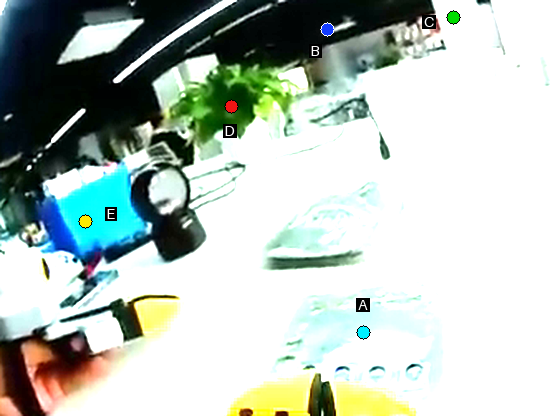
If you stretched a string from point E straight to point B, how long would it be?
5.291 m
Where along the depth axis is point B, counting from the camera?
5.016 m
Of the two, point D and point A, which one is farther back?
point D
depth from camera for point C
4.181 m
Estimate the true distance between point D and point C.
4.902 m
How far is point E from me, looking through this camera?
0.720 m
